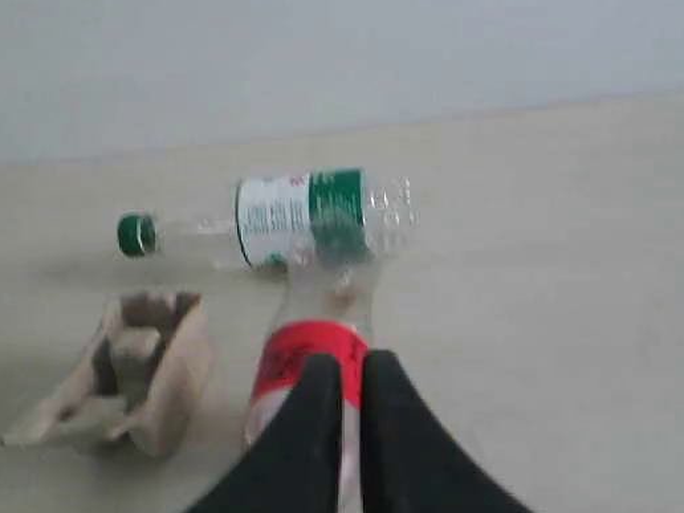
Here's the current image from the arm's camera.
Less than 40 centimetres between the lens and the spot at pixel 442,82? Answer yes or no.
No.
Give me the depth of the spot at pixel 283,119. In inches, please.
Roughly 26.4 inches.
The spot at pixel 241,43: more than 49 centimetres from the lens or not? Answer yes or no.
Yes.
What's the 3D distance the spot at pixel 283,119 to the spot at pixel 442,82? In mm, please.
Around 167 millimetres, point to point.
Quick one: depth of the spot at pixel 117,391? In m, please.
The depth is 0.386 metres.
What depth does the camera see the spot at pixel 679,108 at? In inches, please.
It's about 24.4 inches away.
